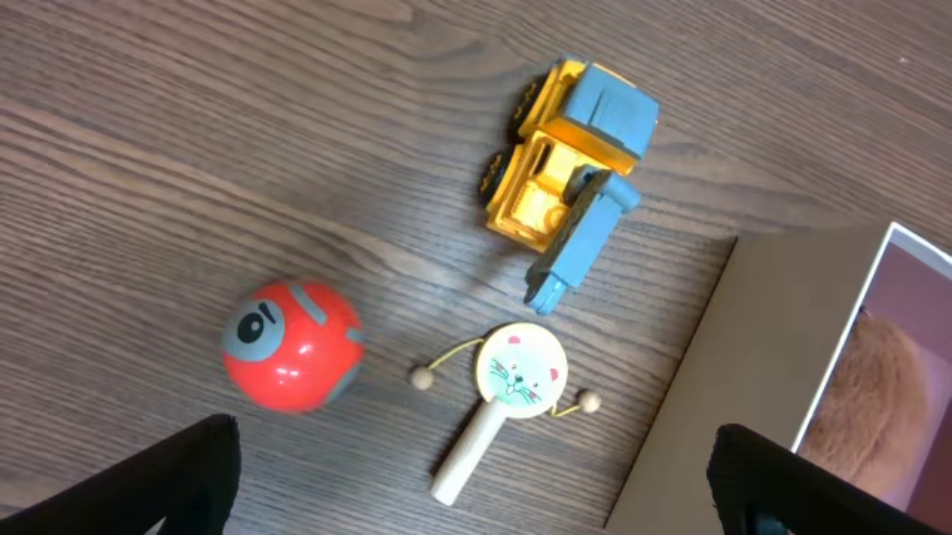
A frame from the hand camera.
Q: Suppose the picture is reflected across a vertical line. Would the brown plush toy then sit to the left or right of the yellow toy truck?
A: left
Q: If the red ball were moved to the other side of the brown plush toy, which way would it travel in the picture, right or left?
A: right
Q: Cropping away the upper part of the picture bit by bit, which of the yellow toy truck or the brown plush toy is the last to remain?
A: the brown plush toy
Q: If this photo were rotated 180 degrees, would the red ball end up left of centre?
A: no
